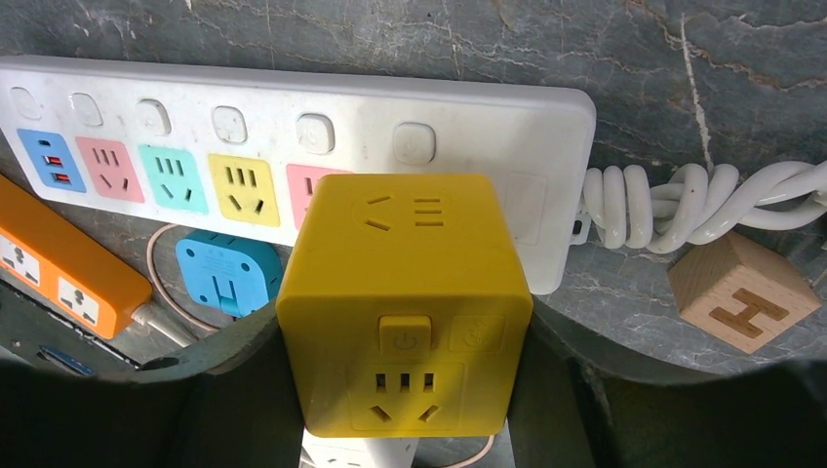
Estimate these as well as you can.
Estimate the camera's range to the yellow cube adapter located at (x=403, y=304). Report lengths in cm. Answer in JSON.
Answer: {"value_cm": 9}
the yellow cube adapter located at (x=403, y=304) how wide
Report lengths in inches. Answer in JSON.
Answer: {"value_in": 2}
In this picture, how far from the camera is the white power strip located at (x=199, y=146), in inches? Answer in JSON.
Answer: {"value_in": 8}
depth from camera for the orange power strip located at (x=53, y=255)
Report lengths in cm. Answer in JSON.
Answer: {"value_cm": 29}
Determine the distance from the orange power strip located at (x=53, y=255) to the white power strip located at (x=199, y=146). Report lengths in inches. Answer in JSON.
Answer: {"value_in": 7}
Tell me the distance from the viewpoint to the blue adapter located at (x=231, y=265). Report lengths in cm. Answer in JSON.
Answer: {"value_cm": 25}
